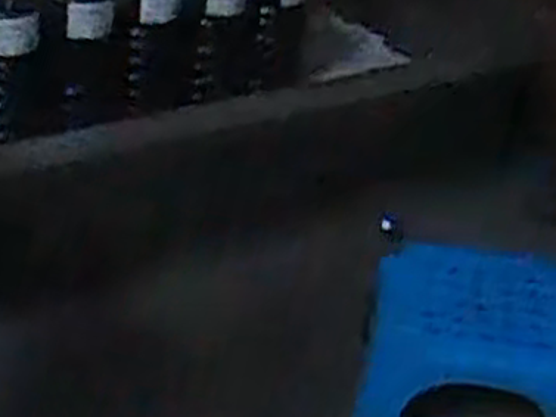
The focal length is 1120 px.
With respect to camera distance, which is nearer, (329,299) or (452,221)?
(329,299)

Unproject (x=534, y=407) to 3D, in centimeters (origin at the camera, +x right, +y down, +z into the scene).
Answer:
(27.9, 21.7, 125.3)

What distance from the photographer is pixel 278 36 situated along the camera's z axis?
4.088ft

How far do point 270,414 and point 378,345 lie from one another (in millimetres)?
316

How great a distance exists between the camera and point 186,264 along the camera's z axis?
5.020 feet

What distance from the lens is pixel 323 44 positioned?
1.296 metres

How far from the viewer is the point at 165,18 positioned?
1.165m

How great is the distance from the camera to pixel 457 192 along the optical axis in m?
1.626

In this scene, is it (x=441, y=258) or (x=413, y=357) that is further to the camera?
(x=441, y=258)

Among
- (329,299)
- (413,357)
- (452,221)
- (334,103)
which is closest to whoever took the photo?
(413,357)

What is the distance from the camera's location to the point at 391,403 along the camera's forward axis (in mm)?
1230

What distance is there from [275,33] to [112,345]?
17.75 inches

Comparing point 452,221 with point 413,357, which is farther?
point 452,221

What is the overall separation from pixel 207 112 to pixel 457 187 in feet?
1.635

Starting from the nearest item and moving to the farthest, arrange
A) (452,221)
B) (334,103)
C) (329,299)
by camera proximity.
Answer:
(334,103), (329,299), (452,221)

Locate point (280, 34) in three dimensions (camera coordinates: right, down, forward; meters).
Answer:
(0.003, -0.194, 1.246)

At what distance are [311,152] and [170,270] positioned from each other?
264 millimetres

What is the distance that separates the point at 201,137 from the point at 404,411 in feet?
1.259

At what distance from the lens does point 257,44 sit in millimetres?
1236

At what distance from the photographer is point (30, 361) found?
1.360m

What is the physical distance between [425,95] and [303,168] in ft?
0.594

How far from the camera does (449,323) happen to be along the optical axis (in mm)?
1259

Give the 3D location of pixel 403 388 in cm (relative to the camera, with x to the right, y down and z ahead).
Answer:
(13.4, 19.4, 122.7)
